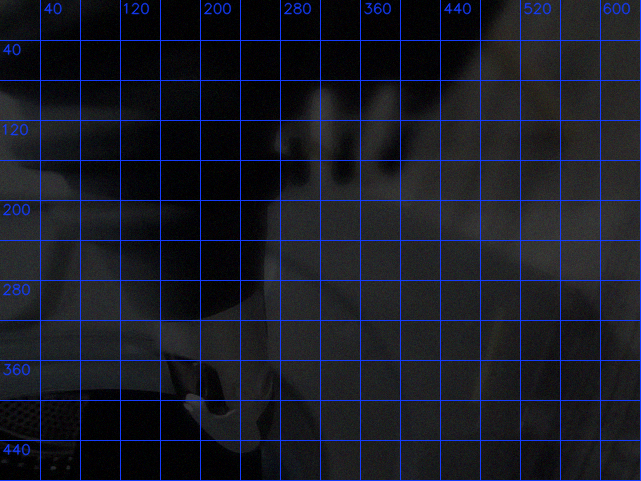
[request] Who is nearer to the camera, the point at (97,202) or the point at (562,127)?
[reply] the point at (97,202)
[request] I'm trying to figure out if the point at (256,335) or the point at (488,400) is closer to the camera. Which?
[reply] the point at (256,335)
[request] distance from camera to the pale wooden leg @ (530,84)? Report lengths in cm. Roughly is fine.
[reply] approximately 37 cm
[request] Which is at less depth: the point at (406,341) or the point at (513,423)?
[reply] the point at (406,341)
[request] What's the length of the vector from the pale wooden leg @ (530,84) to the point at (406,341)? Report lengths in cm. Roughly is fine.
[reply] approximately 36 cm
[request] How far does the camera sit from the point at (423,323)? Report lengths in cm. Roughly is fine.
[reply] approximately 26 cm
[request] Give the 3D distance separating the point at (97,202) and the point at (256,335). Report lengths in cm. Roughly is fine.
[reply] approximately 4 cm
